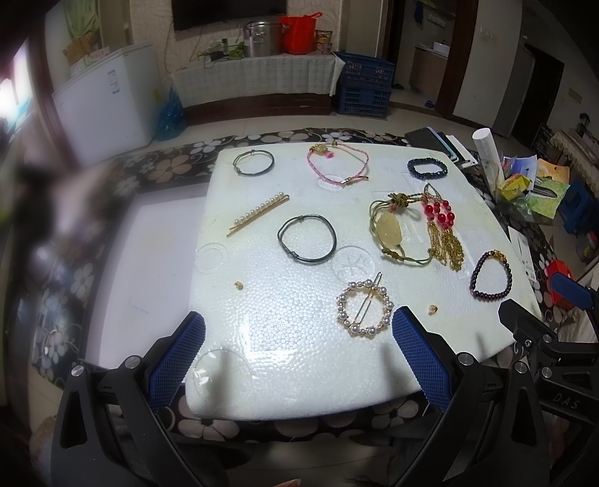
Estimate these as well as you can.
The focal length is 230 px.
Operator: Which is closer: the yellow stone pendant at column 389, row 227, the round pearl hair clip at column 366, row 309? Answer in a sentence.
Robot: Out of the yellow stone pendant at column 389, row 227 and the round pearl hair clip at column 366, row 309, closest to the camera is the round pearl hair clip.
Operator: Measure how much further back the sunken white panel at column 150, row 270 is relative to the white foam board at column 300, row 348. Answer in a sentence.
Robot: From the viewpoint, the sunken white panel at column 150, row 270 is farther than the white foam board at column 300, row 348 by approximately 131 mm.
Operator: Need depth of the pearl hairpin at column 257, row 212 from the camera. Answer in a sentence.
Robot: From the lens, the pearl hairpin at column 257, row 212 is about 197 mm away.
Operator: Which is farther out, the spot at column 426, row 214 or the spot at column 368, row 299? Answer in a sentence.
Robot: Between the spot at column 426, row 214 and the spot at column 368, row 299, the more distant from the lens is the spot at column 426, row 214.
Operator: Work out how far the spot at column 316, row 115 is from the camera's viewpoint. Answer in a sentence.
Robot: The spot at column 316, row 115 lies at roughly 1536 mm from the camera.
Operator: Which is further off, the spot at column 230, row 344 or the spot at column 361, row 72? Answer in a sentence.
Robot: Of the spot at column 230, row 344 and the spot at column 361, row 72, the camera is farther from the spot at column 361, row 72.
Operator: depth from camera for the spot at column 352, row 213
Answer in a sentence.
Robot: Measured from the camera, the spot at column 352, row 213 is 203 mm away.
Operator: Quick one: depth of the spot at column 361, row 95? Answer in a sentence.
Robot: By my estimate, the spot at column 361, row 95 is 1441 mm from the camera.
